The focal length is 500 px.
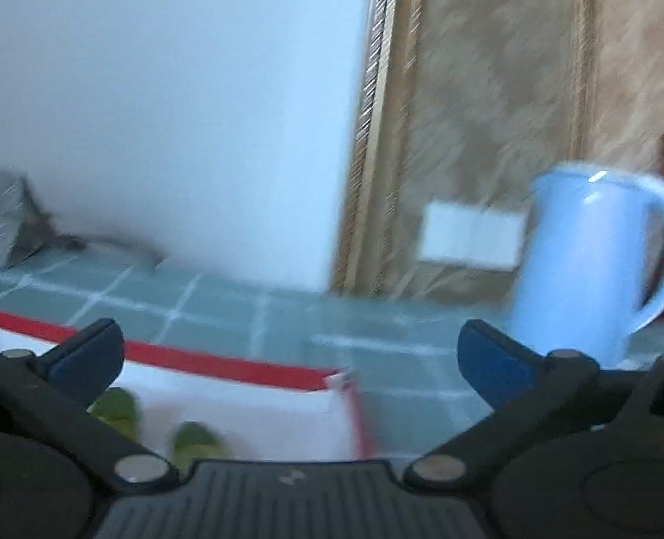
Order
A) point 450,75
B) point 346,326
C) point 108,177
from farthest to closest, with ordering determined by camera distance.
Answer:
point 108,177, point 450,75, point 346,326

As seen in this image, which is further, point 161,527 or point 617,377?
point 617,377

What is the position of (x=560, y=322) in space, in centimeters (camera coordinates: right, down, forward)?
(24.8, 6.4, 51.1)

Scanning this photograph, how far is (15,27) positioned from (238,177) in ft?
1.66

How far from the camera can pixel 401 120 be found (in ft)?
2.39

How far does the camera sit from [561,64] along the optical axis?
74.8 centimetres

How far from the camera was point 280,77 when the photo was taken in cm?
78.4

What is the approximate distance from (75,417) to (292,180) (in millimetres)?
777

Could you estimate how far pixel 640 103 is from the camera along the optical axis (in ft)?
2.73

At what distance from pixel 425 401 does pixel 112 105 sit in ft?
2.23

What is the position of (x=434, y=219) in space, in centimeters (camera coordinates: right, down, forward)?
(15.9, -7.5, 77.5)

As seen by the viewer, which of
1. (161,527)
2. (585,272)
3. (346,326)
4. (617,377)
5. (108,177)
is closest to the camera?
(161,527)

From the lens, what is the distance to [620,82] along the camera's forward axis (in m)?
0.82

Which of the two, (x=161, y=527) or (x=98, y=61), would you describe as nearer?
(x=161, y=527)

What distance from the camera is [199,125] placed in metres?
0.79

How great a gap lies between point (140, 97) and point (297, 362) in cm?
55.2

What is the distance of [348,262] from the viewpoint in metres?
0.77

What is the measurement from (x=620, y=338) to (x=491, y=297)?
0.32m

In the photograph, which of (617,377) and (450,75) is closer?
(617,377)

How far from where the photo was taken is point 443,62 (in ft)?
2.38

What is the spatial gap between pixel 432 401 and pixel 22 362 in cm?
39.3

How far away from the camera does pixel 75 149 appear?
770 mm

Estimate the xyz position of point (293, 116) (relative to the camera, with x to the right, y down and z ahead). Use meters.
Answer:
(-0.062, -0.249, 0.801)
